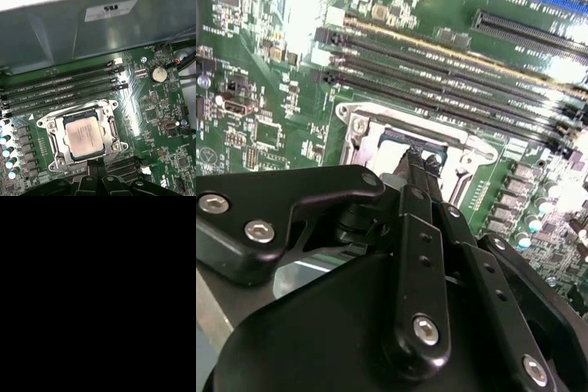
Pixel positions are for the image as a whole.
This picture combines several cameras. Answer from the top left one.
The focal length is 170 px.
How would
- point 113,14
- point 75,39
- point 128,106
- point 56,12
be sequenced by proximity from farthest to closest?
point 128,106, point 75,39, point 113,14, point 56,12

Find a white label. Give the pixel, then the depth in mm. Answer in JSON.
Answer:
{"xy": [112, 10], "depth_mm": 100}

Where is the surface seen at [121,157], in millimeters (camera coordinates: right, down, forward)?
(30, 77, 216)

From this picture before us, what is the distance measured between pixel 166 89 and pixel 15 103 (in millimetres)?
193

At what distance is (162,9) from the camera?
4.75 inches

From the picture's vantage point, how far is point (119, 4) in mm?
96

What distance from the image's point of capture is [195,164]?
0.777 ft

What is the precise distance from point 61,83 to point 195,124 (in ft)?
0.660

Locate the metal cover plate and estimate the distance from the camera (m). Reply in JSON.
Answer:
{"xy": [110, 124], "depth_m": 0.208}

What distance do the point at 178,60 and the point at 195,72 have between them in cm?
6.8

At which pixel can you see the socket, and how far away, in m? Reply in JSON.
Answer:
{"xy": [49, 137], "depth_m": 0.195}

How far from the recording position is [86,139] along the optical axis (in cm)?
20.0

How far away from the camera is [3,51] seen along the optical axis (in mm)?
122

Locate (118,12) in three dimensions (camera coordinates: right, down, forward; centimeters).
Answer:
(1.3, -5.3, 10.7)

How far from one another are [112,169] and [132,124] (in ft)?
0.203

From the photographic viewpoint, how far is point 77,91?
0.671 feet

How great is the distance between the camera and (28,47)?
0.128 m

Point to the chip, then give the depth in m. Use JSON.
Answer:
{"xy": [83, 136], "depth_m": 0.199}

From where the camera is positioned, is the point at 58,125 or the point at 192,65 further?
the point at 192,65

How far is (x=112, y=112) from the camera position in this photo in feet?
0.689

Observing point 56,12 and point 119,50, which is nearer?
point 56,12
